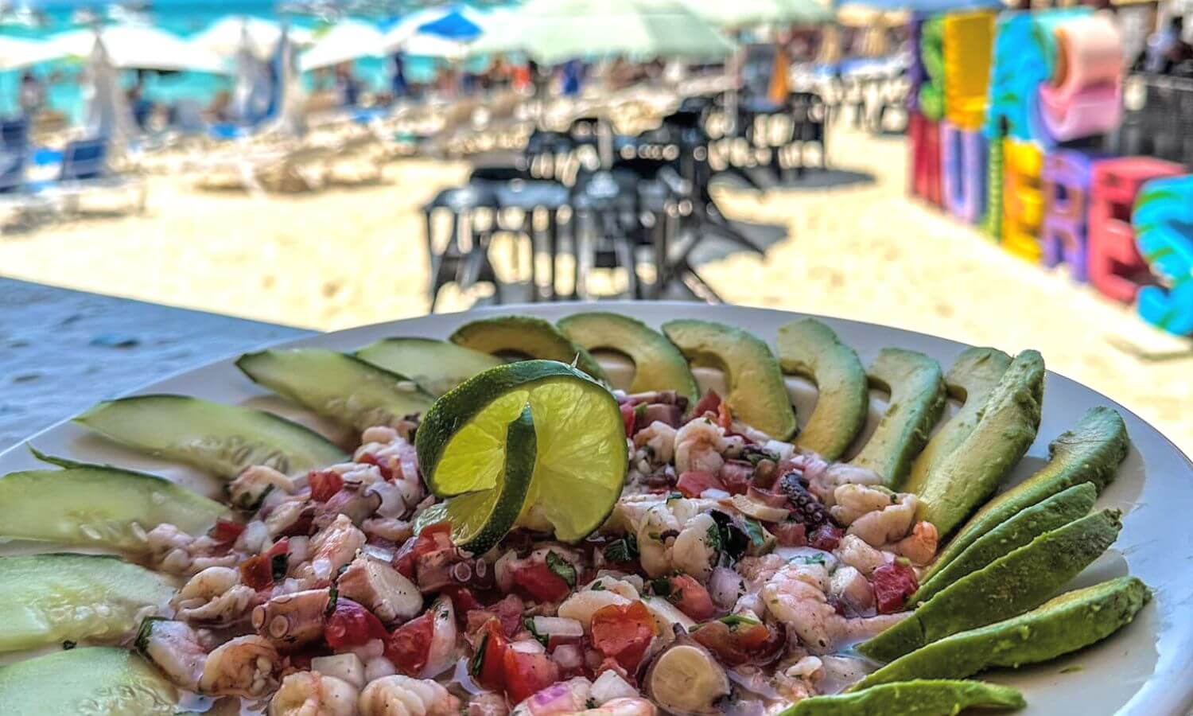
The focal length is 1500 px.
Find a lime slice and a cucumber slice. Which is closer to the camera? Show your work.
Lime slice: at (558, 434), depth ~ 37.5 cm
Cucumber slice: at (211, 433), depth ~ 43.2 cm
Depths: 37.5 < 43.2
Closer: lime slice
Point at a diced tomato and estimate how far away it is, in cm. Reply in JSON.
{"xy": [740, 642], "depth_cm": 34.9}
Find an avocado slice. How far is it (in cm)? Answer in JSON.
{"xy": [1023, 636], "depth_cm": 31.1}
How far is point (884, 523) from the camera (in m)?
0.38
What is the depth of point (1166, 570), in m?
0.33
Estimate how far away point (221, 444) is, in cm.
43.0
